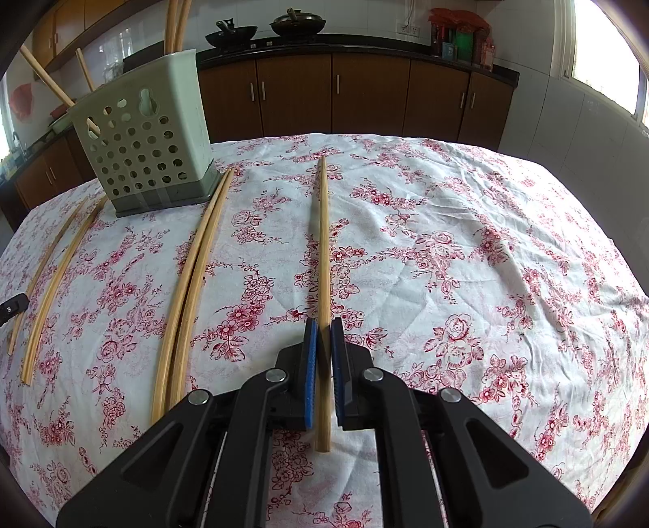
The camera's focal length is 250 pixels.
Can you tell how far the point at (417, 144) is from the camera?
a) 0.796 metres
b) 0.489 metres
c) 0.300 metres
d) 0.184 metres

c)

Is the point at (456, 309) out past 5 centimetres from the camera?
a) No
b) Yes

b)

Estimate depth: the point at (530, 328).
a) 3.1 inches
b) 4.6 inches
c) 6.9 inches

b)

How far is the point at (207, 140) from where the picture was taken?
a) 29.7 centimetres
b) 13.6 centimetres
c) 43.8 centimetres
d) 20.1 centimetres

d)

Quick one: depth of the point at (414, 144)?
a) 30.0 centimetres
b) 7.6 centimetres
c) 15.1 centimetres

a)

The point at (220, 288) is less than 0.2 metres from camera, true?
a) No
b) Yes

b)

